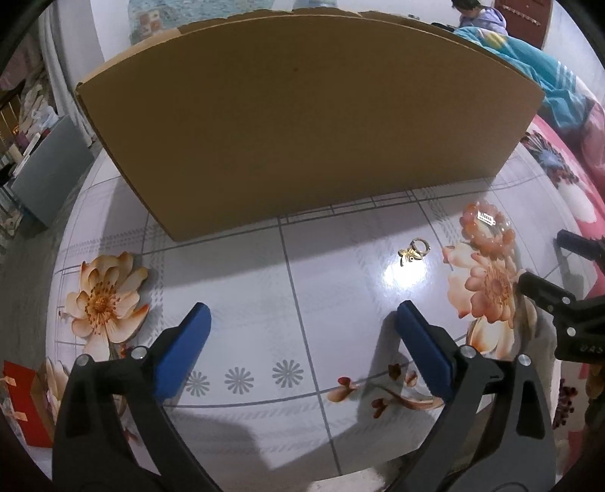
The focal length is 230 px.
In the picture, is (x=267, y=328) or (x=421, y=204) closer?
(x=267, y=328)

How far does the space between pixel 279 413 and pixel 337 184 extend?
0.13 m

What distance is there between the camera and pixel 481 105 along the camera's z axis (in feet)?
0.30

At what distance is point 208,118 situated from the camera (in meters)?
0.07

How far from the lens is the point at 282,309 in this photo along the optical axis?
4.64 inches

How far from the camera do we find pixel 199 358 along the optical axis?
0.10 meters

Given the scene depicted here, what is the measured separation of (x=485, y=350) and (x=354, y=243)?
0.11 metres

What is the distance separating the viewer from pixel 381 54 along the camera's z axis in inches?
2.51

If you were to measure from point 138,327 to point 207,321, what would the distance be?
0.05m

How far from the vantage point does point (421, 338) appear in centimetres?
8.1

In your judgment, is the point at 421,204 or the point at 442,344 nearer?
the point at 442,344

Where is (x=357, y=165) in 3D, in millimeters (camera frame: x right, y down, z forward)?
(30, -42, 122)

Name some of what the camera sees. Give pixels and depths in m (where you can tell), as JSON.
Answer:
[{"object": "red box", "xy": [22, 401]}, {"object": "small gold ring", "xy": [417, 248]}, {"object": "grey cabinet", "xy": [48, 170]}, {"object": "brown cardboard box", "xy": [303, 125], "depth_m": 0.090}, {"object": "floral tabletop", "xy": [340, 303], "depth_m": 0.119}]

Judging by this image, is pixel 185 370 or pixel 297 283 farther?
pixel 297 283

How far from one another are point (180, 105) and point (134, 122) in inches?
0.82

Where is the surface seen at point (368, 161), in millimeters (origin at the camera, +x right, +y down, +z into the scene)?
(36, -44, 121)

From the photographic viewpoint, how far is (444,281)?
0.12 m

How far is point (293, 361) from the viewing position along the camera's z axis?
104 millimetres
